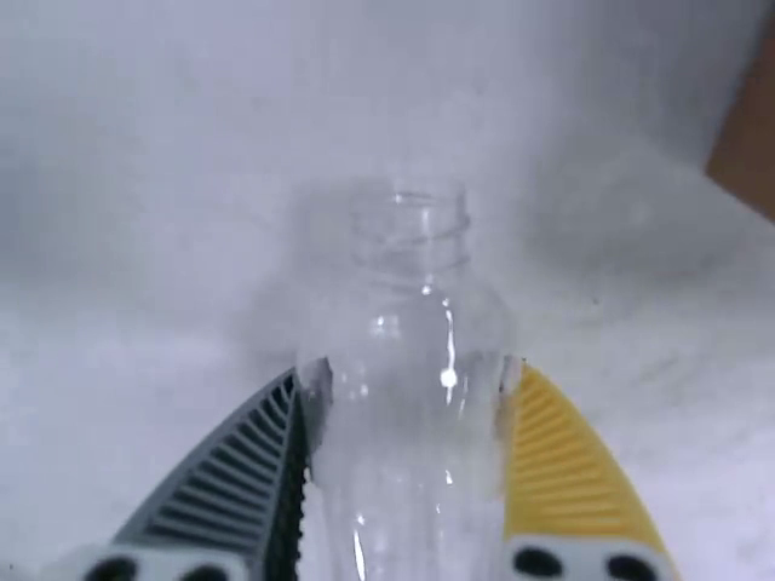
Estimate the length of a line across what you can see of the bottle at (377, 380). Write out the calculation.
True size ≈ 4.9 cm
Opposite edges: (302, 380), (500, 380)
Size in the image = 500 - 302 = 198 px
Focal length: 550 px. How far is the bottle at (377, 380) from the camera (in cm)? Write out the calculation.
Distance = focal length * true size / size in the image = 550 * 4.9 / 198 = 13.6 cm
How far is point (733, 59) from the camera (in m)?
0.094
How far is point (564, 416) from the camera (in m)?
0.126
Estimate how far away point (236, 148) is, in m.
0.102
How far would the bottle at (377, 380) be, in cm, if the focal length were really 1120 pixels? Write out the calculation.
Distance = focal length * true size / size in the image = 1120 * 4.9 / 198 = 27.7 cm
